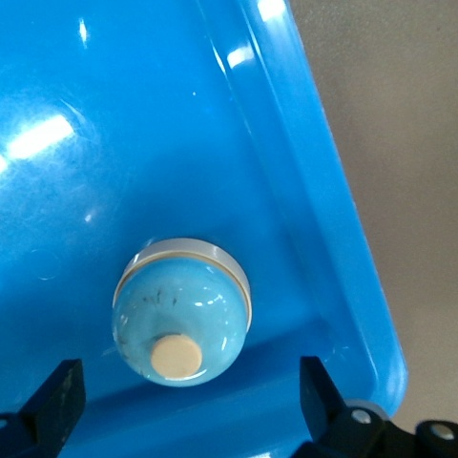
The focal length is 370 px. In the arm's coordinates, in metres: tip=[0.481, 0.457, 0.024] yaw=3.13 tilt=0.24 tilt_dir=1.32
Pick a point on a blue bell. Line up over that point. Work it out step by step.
Blue bell: pixel (180, 324)
Where the gripper would land: (191, 364)
Offset right in the image ≈ -0.001 m
Offset up in the image ≈ 0.032 m
Image right, in the arm's axes = (cos(yaw), sin(yaw)) = (cos(3.13), sin(3.13)) = (-1.000, 0.012)
Image up, in the arm's axes = (-sin(yaw), cos(yaw)) = (-0.012, -1.000)
Move = offset right × image right + offset up × image up = -0.001 × (-1.000, 0.012) + 0.032 × (-0.012, -1.000) = (0.001, -0.032) m
Goal = tip + move = (0.481, 0.457) + (0.001, -0.032) = (0.482, 0.425) m
Length of the move = √(0.001² + (-0.032)²) = 0.032 m
Lined up before moving (within 0.02 m)? 0.032 ≥ 0.02, so no
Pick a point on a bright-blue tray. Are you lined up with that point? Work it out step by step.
Bright-blue tray: pixel (52, 239)
Where the gripper would land: (191, 364)
Offset right in the image ≈ -0.065 m
Offset up in the image ≈ 0.052 m
Image right, in the arm's axes = (cos(yaw), sin(yaw)) = (cos(3.13), sin(3.13)) = (-1.000, 0.012)
Image up, in the arm's axes = (-sin(yaw), cos(yaw)) = (-0.012, -1.000)
Move = offset right × image right + offset up × image up = -0.065 × (-1.000, 0.012) + 0.052 × (-0.012, -1.000) = (0.064, -0.053) m
Goal = tip + move = (0.481, 0.457) + (0.064, -0.053) = (0.545, 0.404) m
Length of the move = √(0.064² + (-0.053)²) = 0.083 m
Lined up (within 0.02 m)? 0.083 ≥ 0.02, so no
